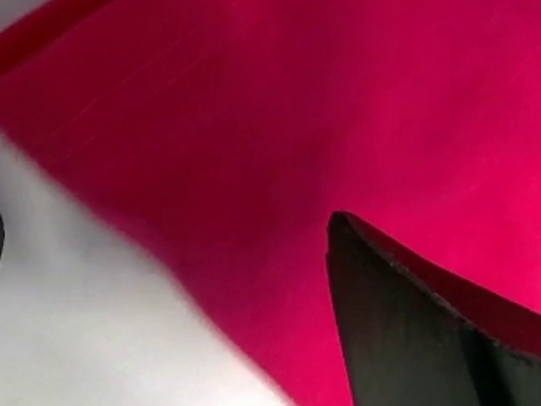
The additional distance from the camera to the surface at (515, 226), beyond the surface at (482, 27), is 6.1 cm.
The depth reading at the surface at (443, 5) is 14.3 cm.
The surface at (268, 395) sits 24.2 cm from the camera.
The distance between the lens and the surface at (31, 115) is 12.2 cm.
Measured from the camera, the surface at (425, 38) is 14.8 cm away.
